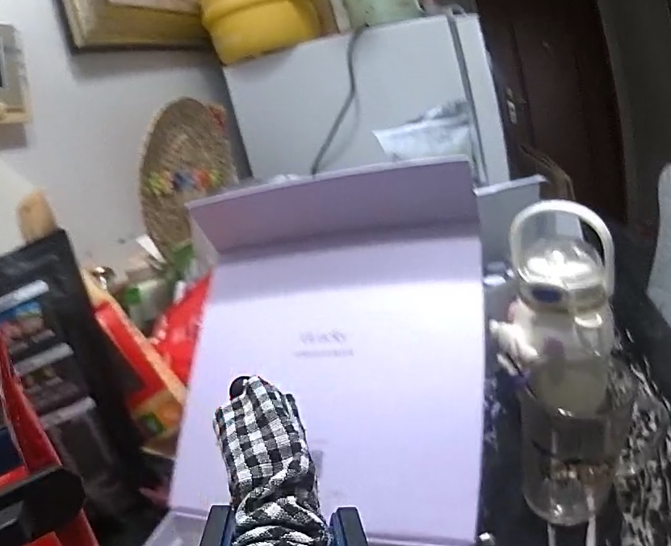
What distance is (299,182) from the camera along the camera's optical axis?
0.363 metres

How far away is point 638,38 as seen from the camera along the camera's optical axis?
8.554ft

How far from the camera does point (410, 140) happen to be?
0.575m

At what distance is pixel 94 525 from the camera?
0.361m

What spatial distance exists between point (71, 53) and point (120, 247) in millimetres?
338

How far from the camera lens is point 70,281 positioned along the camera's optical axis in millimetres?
351

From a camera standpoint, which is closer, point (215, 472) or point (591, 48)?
point (215, 472)

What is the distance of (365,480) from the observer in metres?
0.289

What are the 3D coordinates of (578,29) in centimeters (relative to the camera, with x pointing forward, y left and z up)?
(304.6, -178.0, 188.5)

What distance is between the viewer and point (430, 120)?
603 mm

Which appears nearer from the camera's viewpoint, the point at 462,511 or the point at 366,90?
the point at 462,511

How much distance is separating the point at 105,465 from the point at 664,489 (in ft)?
1.560

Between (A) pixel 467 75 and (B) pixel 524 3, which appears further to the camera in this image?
(B) pixel 524 3

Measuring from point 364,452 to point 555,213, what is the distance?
0.870 ft

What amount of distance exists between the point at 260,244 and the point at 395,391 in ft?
0.579

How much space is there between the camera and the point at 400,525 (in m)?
0.268

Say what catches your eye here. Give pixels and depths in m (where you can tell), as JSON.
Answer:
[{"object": "dark marble table", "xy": [657, 484], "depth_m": 0.322}, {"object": "packet", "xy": [27, 436], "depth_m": 0.121}, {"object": "clear water bottle", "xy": [568, 389]}, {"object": "white fridge", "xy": [358, 106], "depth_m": 0.918}]

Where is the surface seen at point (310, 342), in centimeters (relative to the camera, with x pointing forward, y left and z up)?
(35.2, 1.8, -5.0)
